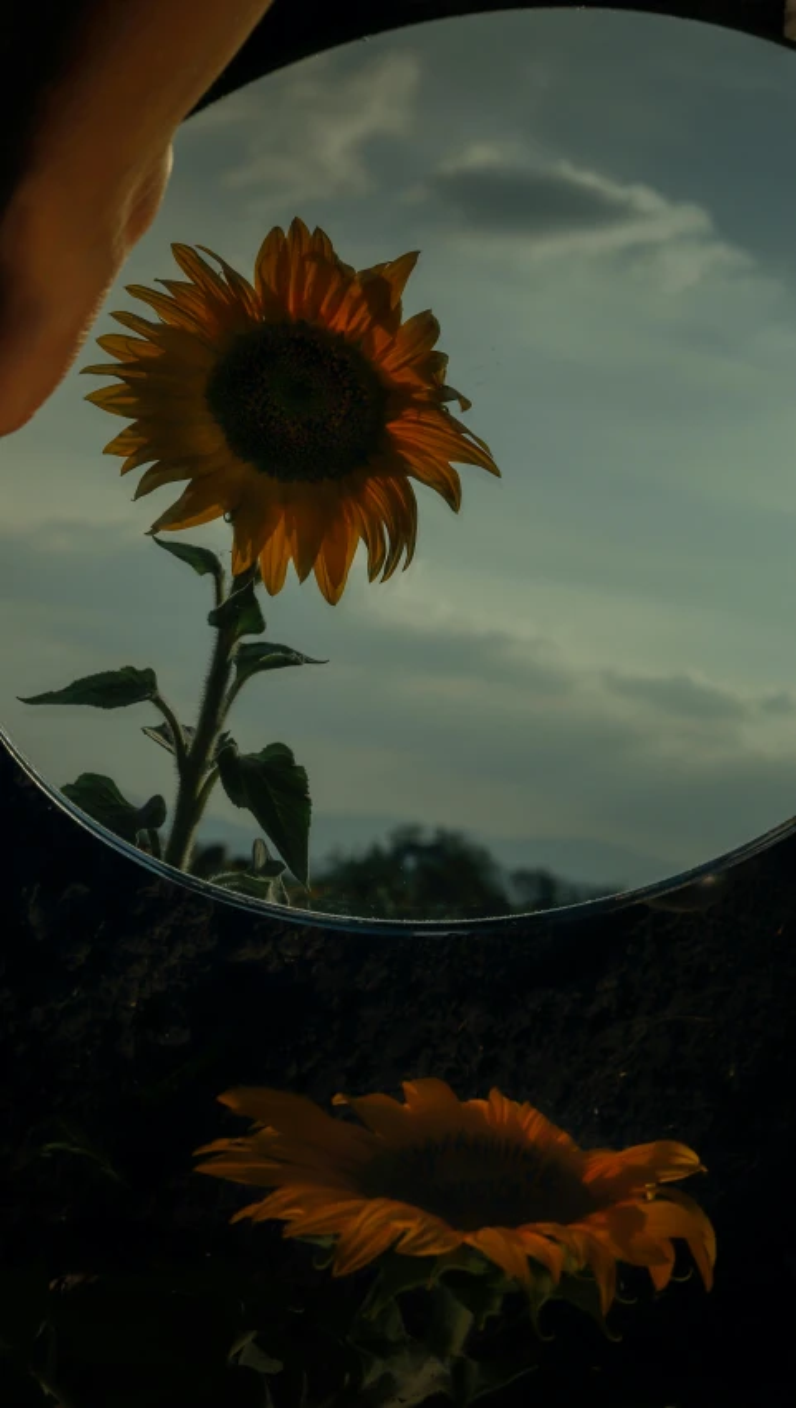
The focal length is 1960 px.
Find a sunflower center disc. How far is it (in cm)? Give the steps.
Pixel: (480, 1183)
Edge pixels: (366, 1172), (593, 1198)
Span in pixels = sqrt((593 - 366)^2 + (1198 - 1172)^2) = 228 px
Physical span ≈ 6.6 cm
Distance from the camera = focal length * physical span / span in pixels = 1960 * 6.6 / 228 = 56.7 cm
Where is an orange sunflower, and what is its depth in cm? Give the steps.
Pixel: (464, 1183)
Edge pixels: (201, 1149), (712, 1228)
Span in pixels = sqrt((712 - 201)^2 + (1228 - 1149)^2) = 517 px
Physical span ≈ 14.9 cm
Distance from the camera = focal length * physical span / span in pixels = 1960 * 14.9 / 517 = 56.5 cm
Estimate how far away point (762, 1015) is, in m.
0.63
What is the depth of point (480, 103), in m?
0.56
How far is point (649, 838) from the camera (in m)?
0.58
